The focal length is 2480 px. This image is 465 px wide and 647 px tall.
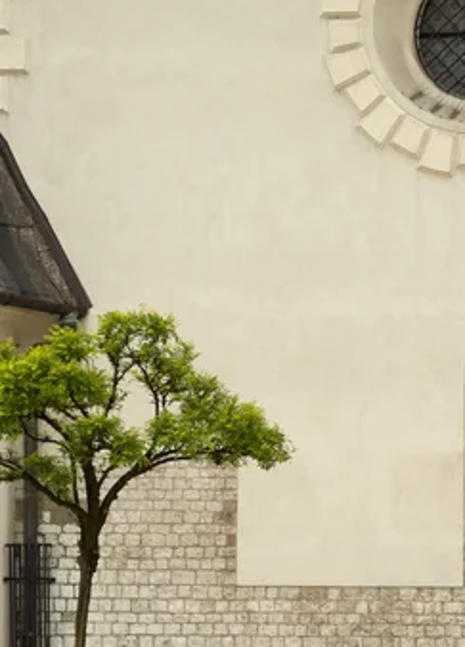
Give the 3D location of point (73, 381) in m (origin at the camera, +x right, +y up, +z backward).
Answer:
(-1.15, -0.42, -17.94)

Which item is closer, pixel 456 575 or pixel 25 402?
pixel 25 402

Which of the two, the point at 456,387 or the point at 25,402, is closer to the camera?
the point at 25,402

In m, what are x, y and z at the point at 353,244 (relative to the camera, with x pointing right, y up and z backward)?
(1.06, 0.70, -21.76)

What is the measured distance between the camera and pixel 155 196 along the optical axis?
22.1 m

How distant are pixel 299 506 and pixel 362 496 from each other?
1.84ft

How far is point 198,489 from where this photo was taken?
71.1ft

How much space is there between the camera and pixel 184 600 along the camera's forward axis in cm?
2153

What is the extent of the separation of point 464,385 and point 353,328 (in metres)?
1.10

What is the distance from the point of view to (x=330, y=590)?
21.4 m

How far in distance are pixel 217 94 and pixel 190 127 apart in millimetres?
375

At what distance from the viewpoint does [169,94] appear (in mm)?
22209

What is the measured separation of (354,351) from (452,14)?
3.25 metres

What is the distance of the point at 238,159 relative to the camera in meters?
22.0

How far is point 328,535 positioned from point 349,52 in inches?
168

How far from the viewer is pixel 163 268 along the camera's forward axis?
867 inches

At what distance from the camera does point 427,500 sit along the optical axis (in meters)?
21.3

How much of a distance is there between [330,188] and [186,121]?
1437mm

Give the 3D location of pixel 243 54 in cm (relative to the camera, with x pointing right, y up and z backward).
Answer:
(10, 239, -2212)

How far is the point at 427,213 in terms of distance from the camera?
71.2 ft
